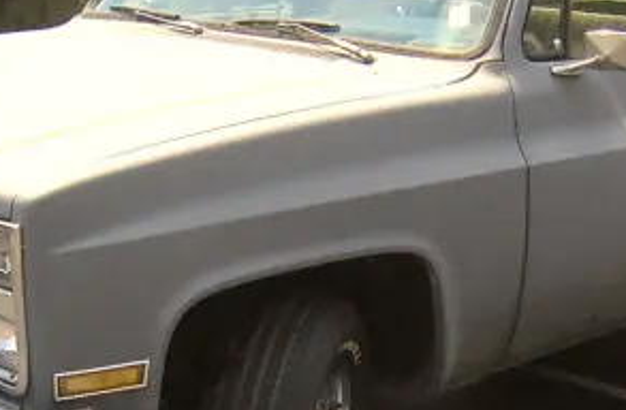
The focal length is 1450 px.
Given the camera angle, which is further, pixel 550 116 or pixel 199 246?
pixel 550 116

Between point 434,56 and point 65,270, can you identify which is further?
point 434,56

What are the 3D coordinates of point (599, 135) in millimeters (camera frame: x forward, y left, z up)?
(4598, -906, 220)

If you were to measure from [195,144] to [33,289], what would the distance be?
1.86 feet

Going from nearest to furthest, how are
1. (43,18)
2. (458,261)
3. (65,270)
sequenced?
(65,270) → (458,261) → (43,18)

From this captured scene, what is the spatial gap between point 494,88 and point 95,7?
1.67 metres

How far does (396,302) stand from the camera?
426 centimetres

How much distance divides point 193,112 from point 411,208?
68 centimetres

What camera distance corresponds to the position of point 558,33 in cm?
460

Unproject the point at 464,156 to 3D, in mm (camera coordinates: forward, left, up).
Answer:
(4162, -435, 138)

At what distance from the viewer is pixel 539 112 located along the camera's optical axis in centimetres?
442

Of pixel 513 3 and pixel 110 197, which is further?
pixel 513 3

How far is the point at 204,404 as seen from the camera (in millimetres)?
3804

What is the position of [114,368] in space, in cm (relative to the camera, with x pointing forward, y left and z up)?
(335, 46, -38)

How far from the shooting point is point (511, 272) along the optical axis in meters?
4.30

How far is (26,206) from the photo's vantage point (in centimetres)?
320

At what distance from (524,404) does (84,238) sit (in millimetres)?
2803

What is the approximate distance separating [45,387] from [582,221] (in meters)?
1.93

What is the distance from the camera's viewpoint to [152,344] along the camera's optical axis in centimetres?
341

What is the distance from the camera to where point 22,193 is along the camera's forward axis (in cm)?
322

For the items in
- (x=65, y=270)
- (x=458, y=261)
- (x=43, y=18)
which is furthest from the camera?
(x=43, y=18)

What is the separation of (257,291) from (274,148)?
407 mm

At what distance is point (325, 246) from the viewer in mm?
3784
